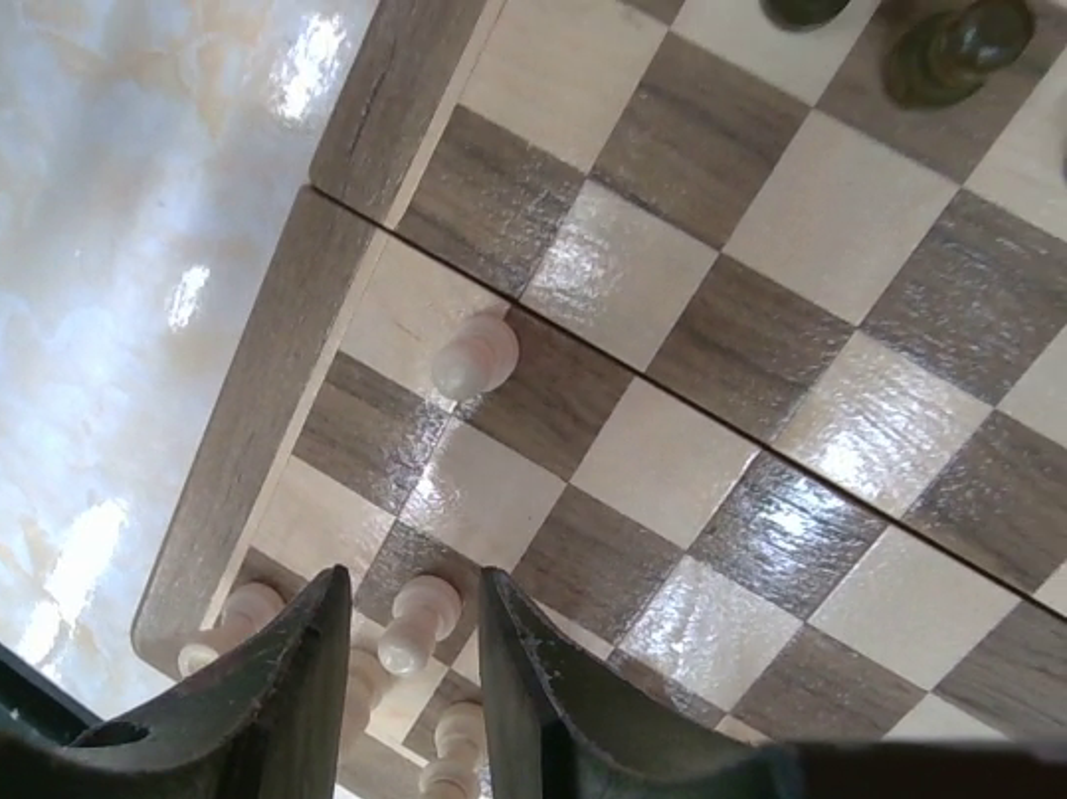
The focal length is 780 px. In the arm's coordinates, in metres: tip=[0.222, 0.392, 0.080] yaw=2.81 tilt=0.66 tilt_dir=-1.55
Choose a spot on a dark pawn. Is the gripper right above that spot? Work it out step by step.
Dark pawn: pixel (941, 60)
Where the gripper would land: (459, 523)
Error right in the image ≈ 0.082 m
Error up in the image ≈ 0.091 m
Image right, in the arm's axes = (cos(yaw), sin(yaw)) = (cos(2.81), sin(2.81)) = (-0.946, 0.326)
Image up, in the arm's axes = (-sin(yaw), cos(yaw)) = (-0.326, -0.946)
Move = error right × image right + error up × image up = 0.082 × (-0.946, 0.326) + 0.091 × (-0.326, -0.946) = (-0.107, -0.059) m
Target = tip + move = (0.222, 0.392) + (-0.107, -0.059) = (0.115, 0.333) m
Distance to move = √((-0.107)² + (-0.059)²) = 0.122 m
Lined up (within 0.02 m)? 0.122 ≥ 0.02, so no
